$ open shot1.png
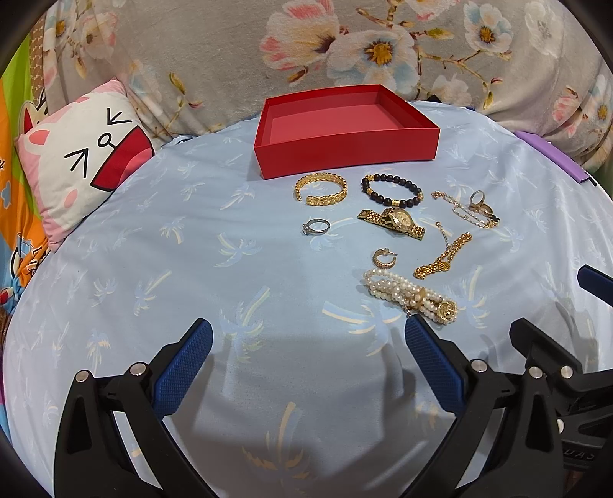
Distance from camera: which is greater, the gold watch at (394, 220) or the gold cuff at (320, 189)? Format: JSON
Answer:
{"value": "gold cuff"}
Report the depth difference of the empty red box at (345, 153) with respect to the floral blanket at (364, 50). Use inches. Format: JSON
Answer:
{"value_in": -4.1}
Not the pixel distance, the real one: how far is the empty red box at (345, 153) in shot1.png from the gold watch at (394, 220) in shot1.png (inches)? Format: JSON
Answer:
{"value_in": 5.0}
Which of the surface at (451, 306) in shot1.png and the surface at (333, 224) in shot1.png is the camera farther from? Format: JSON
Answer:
{"value": "surface at (333, 224) in shot1.png"}
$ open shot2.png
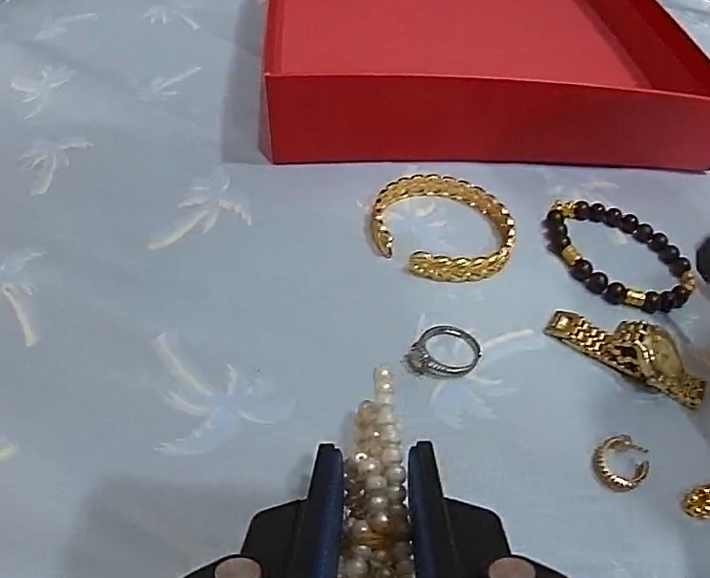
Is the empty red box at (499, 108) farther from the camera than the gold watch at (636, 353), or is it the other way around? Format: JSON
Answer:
{"value": "empty red box"}
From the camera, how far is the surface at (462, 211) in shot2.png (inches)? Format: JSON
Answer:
{"value_in": 9.6}
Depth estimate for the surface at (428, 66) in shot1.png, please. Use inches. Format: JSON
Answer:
{"value_in": 15.1}
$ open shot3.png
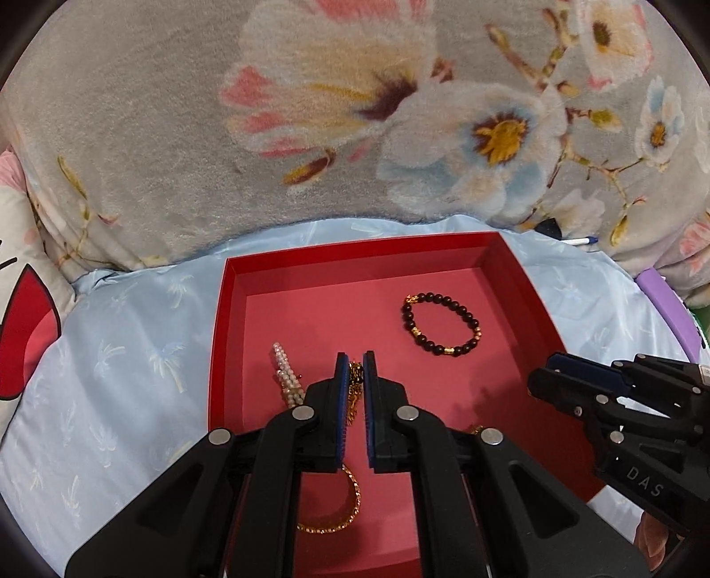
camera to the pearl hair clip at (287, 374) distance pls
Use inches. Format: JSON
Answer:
{"value_in": 7.0}
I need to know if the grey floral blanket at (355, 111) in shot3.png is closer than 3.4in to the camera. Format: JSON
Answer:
{"value": false}
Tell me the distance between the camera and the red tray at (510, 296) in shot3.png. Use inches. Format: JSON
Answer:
{"value_in": 8.6}
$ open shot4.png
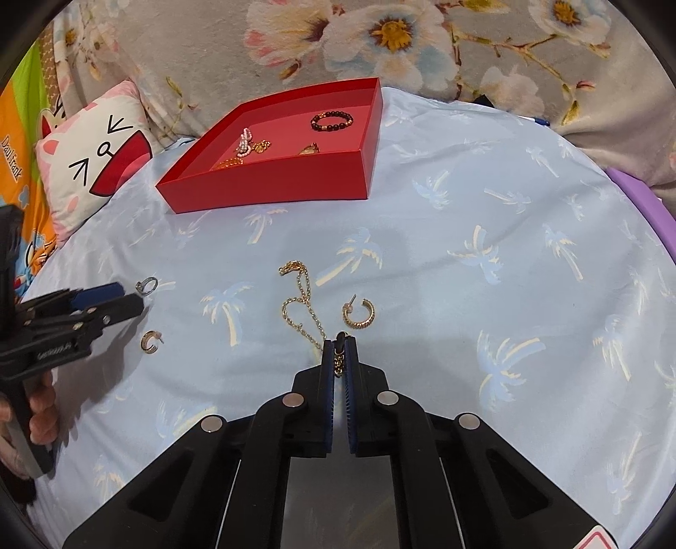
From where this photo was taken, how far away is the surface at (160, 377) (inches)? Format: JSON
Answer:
{"value_in": 5.2}
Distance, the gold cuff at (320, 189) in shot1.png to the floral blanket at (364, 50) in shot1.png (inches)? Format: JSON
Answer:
{"value_in": 16.0}
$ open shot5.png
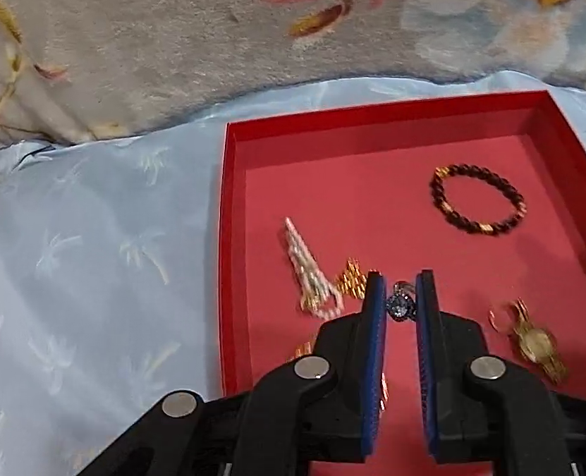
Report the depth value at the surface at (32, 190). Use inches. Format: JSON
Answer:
{"value_in": 14.3}
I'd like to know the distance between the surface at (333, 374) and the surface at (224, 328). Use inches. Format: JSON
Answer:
{"value_in": 5.7}
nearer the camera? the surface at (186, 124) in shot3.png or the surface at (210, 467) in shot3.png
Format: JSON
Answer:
{"value": "surface at (210, 467) in shot3.png"}
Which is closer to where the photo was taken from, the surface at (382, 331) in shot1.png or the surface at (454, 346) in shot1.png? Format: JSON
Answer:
{"value": "surface at (454, 346) in shot1.png"}
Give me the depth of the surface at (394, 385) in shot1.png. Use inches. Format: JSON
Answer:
{"value_in": 4.3}
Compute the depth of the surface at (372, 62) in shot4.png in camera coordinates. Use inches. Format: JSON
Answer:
{"value_in": 12.7}
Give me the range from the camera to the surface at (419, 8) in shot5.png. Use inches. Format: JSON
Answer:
{"value_in": 11.8}
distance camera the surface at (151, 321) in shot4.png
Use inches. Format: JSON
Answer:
{"value_in": 6.5}
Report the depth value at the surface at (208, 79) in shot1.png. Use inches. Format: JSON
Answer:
{"value_in": 16.2}
